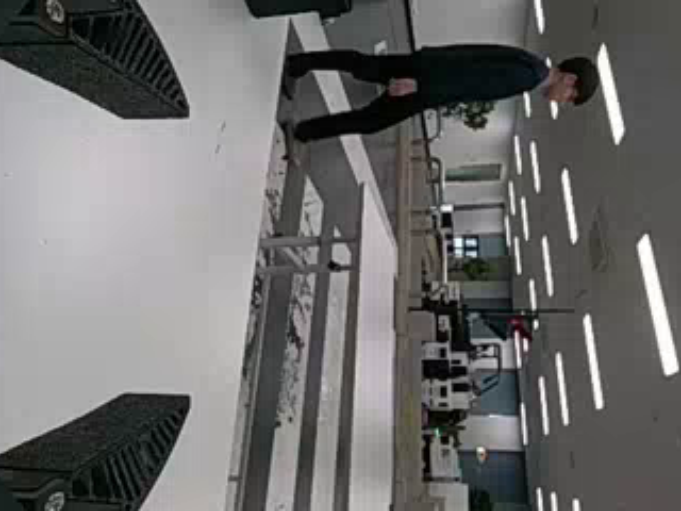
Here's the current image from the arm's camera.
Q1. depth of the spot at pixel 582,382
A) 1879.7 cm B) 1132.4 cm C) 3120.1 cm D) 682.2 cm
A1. D

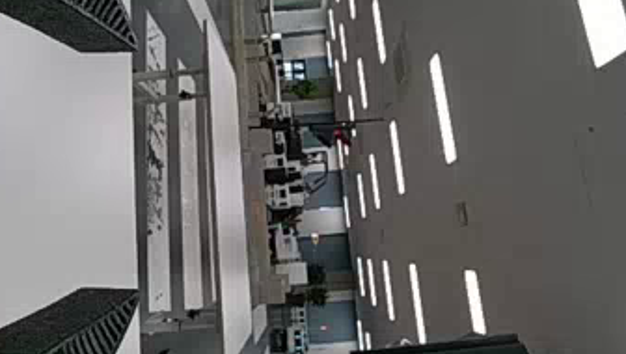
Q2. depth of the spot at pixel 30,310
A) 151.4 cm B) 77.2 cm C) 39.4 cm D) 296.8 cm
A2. C

